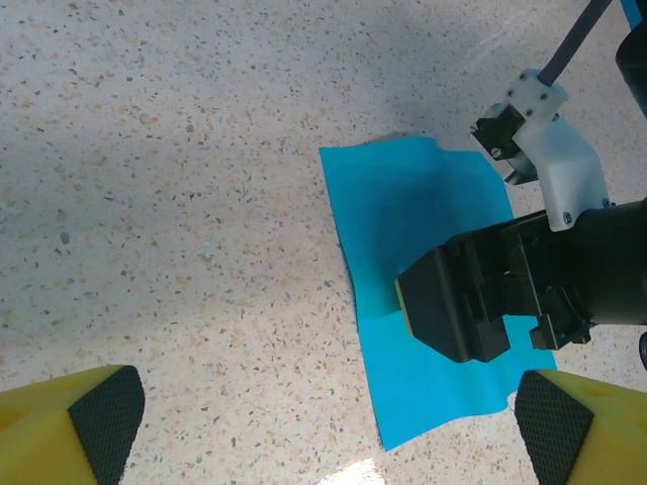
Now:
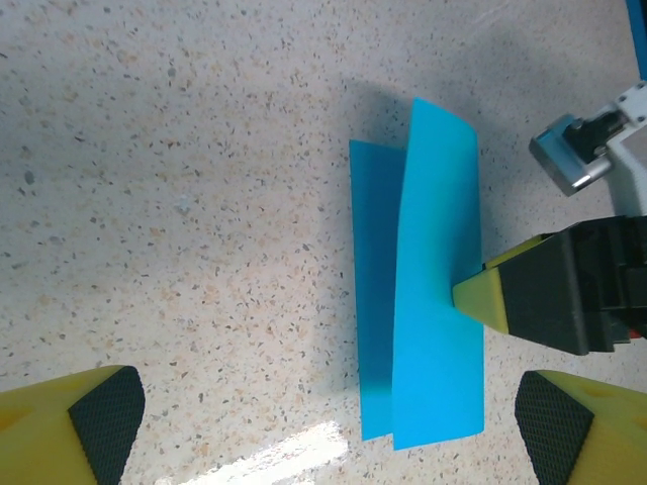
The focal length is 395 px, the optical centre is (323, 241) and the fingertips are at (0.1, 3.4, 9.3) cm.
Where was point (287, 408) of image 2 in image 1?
[320, 449]
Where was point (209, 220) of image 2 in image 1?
[232, 265]
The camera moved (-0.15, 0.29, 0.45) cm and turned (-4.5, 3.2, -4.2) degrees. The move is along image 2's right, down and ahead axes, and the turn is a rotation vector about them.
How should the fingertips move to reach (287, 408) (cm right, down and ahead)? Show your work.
Match in image 1: (320, 449)
Lens distortion: small
Corrected for the turn = (320, 449) rotated by (4.5, -3.2, 4.2) degrees = (285, 410)
Disparity in x = 285 - 287 = -2 px, too small to triangulate
Depth ≈ 21.4 cm
Right of the camera = (x - centre x) * depth / focal length = (287 - 323) * 21.4 / 395 = -2.0 cm
Down from the camera = (y - centre y) * depth / focal length = (408 - 241) * 21.4 / 395 = 9.0 cm
From the fingertips = (right, down, depth) - fingertips = (-2.0, 9.0, 21.4) - (0.1, 3.4, 9.3) = (-2.1, 5.6, 12.1) cm
Between the fingers? no
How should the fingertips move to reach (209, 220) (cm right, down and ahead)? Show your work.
Match in image 1: (232, 265)
Lens distortion: small
Corrected for the turn = (232, 265) rotated by (4.5, -3.2, 4.2) degrees = (208, 226)
Disparity in y = 226 - 220 = 6 px, too small to triangulate
Depth ≈ 20.5 cm
Right of the camera = (x - centre x) * depth / focal length = (209 - 323) * 20.5 / 395 = -5.9 cm
Down from the camera = (y - centre y) * depth / focal length = (220 - 241) * 20.5 / 395 = -1.1 cm
From the fingertips = (right, down, depth) - fingertips = (-5.9, -1.1, 20.5) - (0.1, 3.4, 9.3) = (-6.0, -4.5, 11.2) cm
Between the fingers? no
